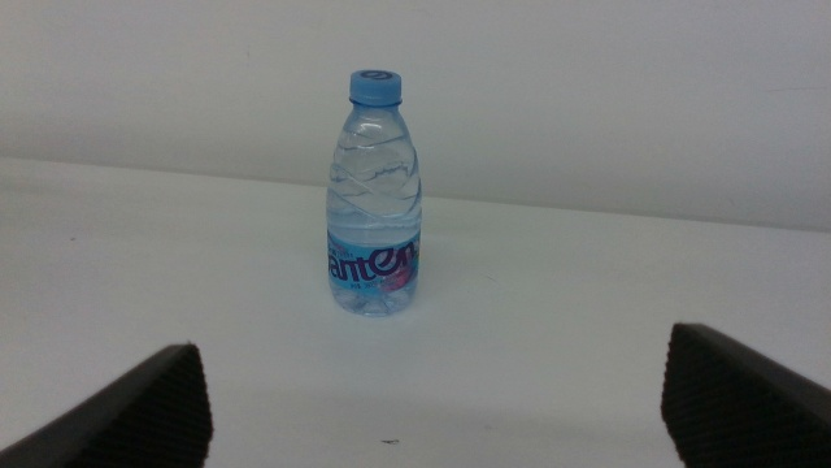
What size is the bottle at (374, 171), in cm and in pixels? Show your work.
Actual size ≈ 16.3 cm
Edges: (374, 70), (374, 315)
Apparent size = 315 - 70 = 245 px
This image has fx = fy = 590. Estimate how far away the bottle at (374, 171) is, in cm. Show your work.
Distance = focal length × actual size / apparent size = 590 × 16.3 / 245 = 39.3 cm
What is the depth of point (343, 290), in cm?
40.1
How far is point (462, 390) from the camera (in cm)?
35.5
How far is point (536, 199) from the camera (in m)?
0.64
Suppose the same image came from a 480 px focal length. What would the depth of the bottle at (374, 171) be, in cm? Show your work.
Distance = focal length × actual size / apparent size = 480 × 16.3 / 245 = 31.9 cm
